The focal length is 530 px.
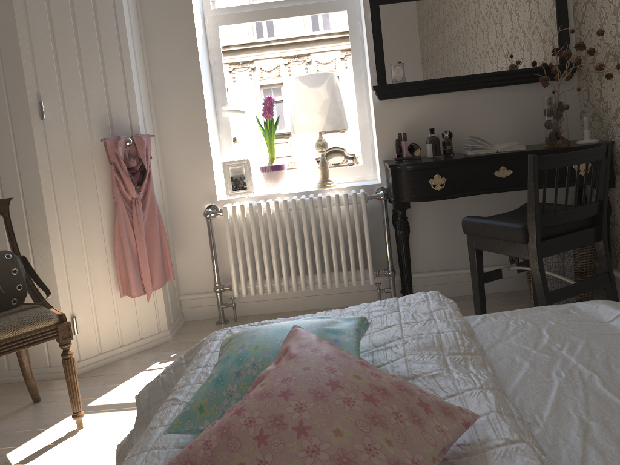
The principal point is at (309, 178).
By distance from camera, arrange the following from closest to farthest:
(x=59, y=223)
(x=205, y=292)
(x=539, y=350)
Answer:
(x=539, y=350)
(x=59, y=223)
(x=205, y=292)

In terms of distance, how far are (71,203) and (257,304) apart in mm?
1186

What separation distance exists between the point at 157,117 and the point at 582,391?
8.50 ft

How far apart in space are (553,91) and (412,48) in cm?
78

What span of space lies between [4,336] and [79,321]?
702 millimetres

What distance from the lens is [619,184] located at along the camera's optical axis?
262 centimetres

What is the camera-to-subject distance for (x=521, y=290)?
305 centimetres

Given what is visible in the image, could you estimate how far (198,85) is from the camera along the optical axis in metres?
3.04

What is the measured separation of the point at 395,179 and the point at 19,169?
1.79 meters

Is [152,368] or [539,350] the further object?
[152,368]

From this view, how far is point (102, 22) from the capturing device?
105 inches

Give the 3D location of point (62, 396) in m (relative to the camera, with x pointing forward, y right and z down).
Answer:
(2.34, -1.09, 0.96)

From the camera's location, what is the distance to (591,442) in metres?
0.87

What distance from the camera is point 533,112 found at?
2.97 metres

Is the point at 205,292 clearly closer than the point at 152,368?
No

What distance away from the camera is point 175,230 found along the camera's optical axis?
10.3 ft

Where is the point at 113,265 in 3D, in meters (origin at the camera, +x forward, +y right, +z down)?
(2.69, -0.99, 0.44)

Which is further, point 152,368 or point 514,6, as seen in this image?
point 514,6

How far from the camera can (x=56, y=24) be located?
8.27 ft

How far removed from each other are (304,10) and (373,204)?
4.05ft

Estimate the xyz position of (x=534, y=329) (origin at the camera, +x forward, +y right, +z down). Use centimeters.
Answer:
(134, 56, 38)

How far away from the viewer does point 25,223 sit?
2495 millimetres

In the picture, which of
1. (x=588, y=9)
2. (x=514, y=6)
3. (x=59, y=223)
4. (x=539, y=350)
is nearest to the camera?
(x=539, y=350)
